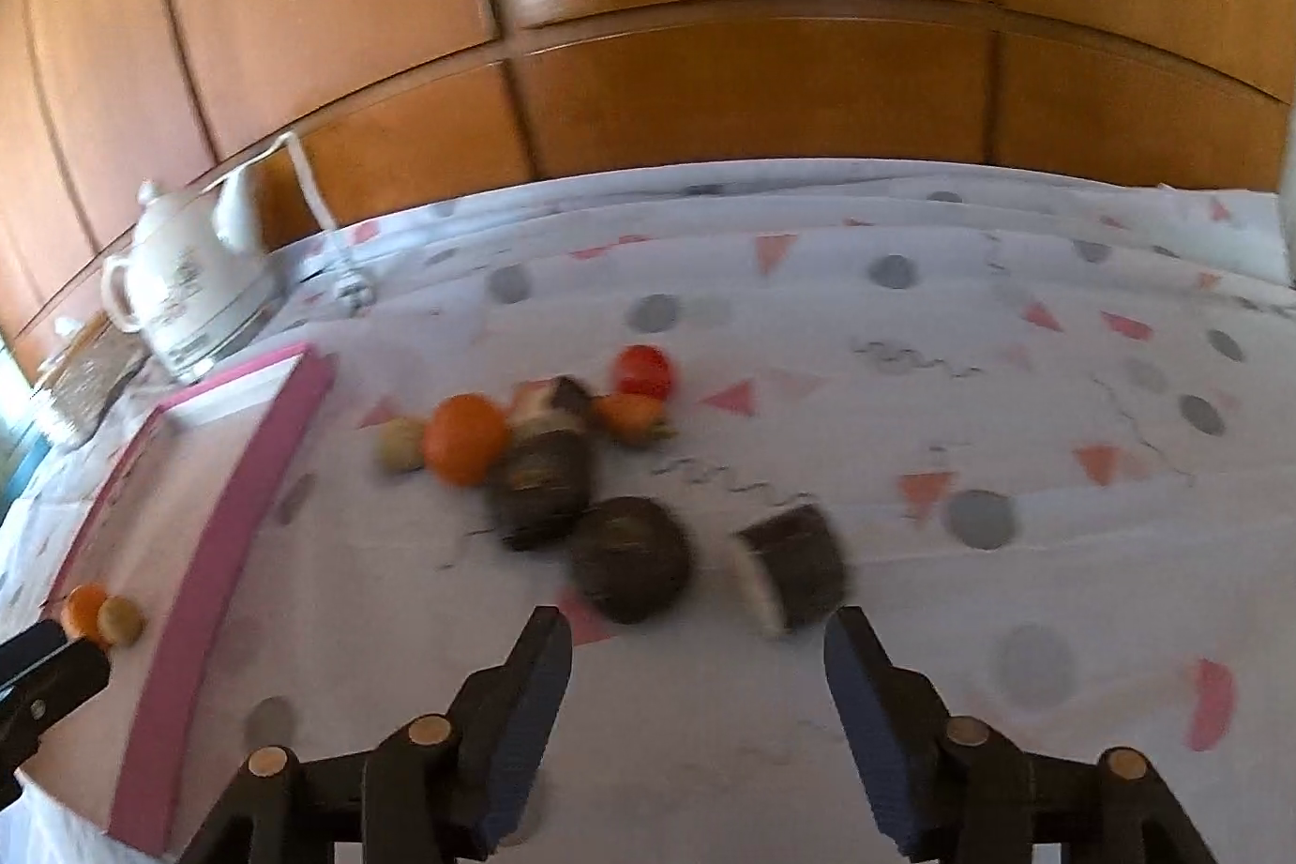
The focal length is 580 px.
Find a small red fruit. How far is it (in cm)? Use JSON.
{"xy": [643, 370], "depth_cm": 25.4}
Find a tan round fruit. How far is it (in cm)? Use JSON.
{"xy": [399, 441], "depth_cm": 24.0}
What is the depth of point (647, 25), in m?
0.35
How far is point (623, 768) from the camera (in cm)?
14.9
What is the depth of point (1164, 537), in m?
0.17
